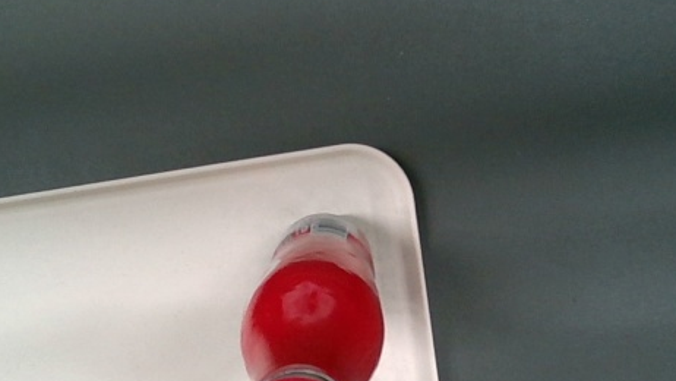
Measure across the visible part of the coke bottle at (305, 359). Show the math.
Physical size: about 4.2 cm
Endpoints: (241, 341), (368, 378)
Size in the image = sqrt((368 - 241)^2 + (378 - 341)^2) = 132 px
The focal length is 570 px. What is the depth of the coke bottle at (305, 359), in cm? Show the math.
Depth = focal length * physical size / size in the image = 570 * 4.2 / 132 = 18.1 cm
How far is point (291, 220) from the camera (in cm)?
31.4
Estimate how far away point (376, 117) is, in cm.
31.0
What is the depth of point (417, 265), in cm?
31.0
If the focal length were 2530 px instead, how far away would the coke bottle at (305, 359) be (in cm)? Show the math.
Depth = focal length * physical size / size in the image = 2530 * 4.2 / 132 = 80.5 cm
